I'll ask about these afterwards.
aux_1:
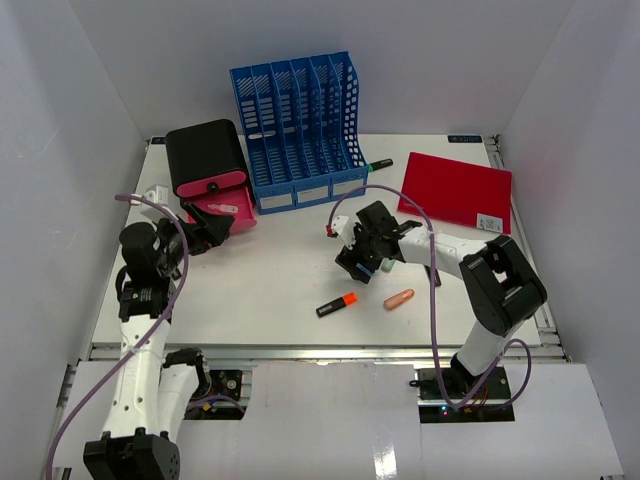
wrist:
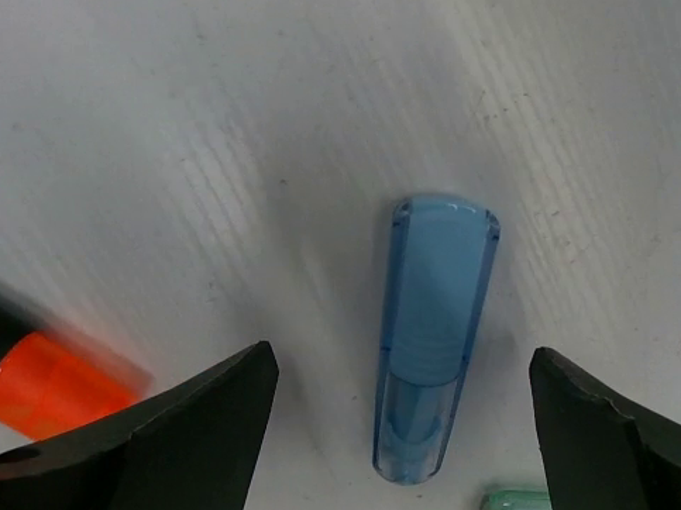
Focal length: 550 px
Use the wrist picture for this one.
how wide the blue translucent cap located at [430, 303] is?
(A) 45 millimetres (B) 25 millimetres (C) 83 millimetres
B
